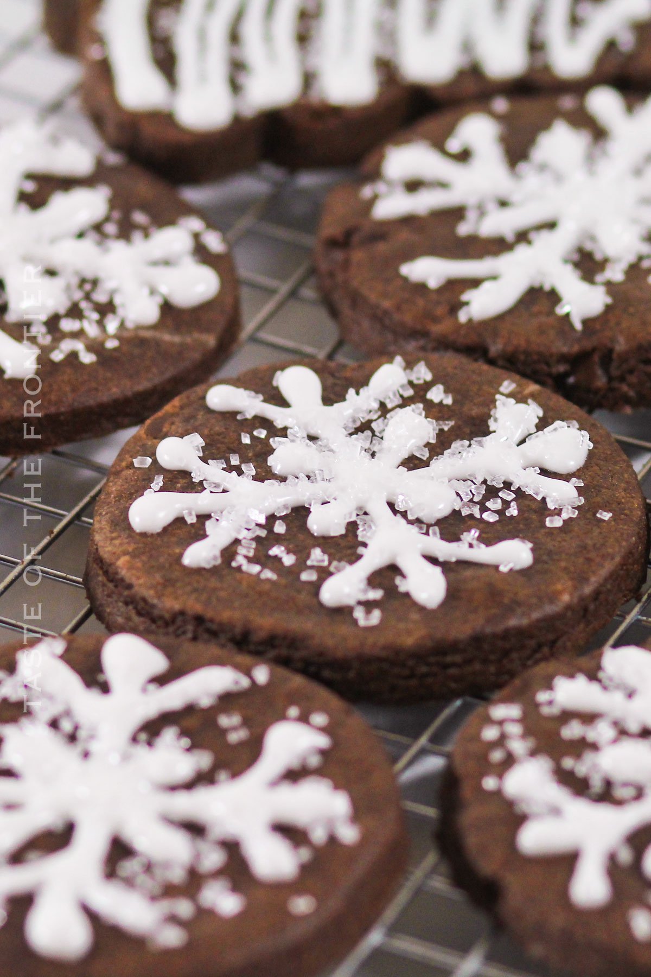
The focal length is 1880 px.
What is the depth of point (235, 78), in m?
0.278
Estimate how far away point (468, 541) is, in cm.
20.8
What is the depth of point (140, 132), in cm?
27.0
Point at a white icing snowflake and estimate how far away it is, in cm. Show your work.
Pixel: (363, 481)
Edge pixels: (133, 504), (586, 457)
Span in the image = √((586 − 133)² + (504 − 457)²) = 455 px
Physical span ≈ 5.2 cm
Depth = focal length × physical span ÷ span in the image = 1880 × 5.2 ÷ 455 = 21.5 cm
